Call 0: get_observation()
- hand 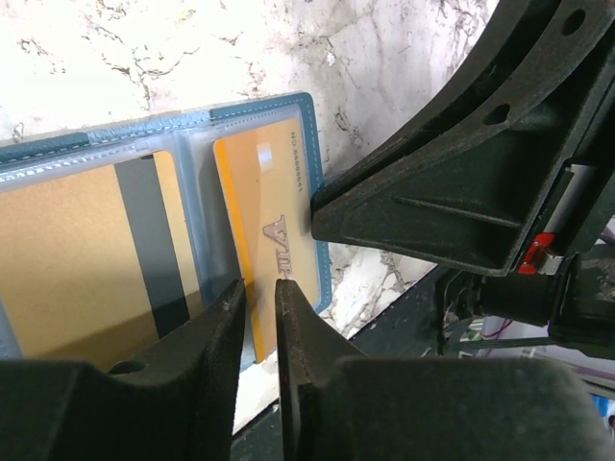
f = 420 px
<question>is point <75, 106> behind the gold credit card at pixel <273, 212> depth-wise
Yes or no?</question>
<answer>No.</answer>
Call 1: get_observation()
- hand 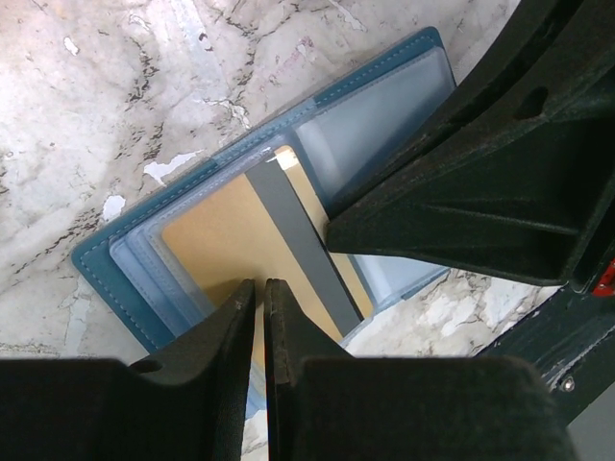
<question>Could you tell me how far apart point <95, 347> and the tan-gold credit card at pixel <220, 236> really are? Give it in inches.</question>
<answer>2.3 inches.</answer>
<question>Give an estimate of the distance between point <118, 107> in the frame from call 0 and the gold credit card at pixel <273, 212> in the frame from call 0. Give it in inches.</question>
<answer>2.7 inches.</answer>
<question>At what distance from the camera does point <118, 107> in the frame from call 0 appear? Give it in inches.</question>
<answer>4.6 inches.</answer>
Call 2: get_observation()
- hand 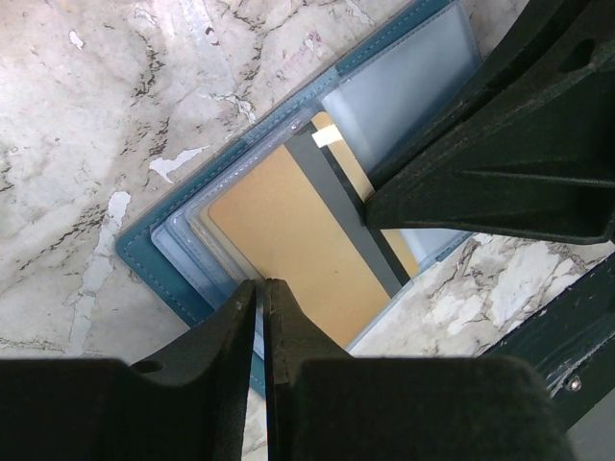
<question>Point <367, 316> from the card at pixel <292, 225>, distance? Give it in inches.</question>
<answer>2.2 inches.</answer>
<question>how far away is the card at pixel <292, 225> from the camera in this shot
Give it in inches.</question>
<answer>6.0 inches.</answer>
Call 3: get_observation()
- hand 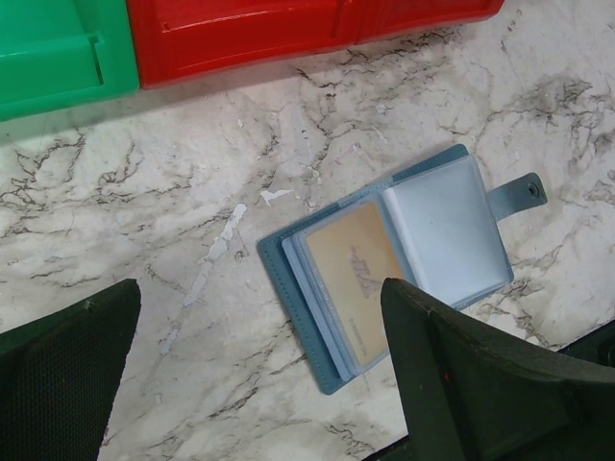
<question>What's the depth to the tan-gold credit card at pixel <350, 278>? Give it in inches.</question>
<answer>9.8 inches.</answer>
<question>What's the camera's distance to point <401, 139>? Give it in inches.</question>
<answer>11.2 inches.</answer>
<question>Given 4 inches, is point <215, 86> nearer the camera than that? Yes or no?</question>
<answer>No.</answer>
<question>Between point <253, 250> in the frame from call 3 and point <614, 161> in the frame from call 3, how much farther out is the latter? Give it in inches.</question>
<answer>6.3 inches.</answer>
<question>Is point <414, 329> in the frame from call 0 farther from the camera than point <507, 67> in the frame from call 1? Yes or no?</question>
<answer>Yes.</answer>
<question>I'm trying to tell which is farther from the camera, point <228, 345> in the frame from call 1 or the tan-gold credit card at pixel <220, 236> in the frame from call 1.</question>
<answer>The tan-gold credit card at pixel <220, 236> in the frame from call 1.</answer>
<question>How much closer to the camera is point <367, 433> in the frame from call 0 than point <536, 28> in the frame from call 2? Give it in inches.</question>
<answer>4.0 inches.</answer>
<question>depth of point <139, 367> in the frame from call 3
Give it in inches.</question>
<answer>8.1 inches.</answer>
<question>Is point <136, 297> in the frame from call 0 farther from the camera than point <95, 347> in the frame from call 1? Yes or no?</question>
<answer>No.</answer>
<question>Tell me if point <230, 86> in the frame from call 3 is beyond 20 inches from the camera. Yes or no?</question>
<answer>No.</answer>
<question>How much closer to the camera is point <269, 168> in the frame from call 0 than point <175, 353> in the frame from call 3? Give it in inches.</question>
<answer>2.2 inches.</answer>
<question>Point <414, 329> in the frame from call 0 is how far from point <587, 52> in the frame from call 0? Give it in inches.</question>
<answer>9.1 inches.</answer>
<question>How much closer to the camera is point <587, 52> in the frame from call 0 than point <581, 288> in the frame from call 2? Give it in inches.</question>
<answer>6.0 inches.</answer>
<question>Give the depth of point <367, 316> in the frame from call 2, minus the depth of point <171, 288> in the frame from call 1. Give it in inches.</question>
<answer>1.5 inches.</answer>
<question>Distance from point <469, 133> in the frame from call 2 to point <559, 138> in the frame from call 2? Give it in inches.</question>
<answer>1.1 inches.</answer>
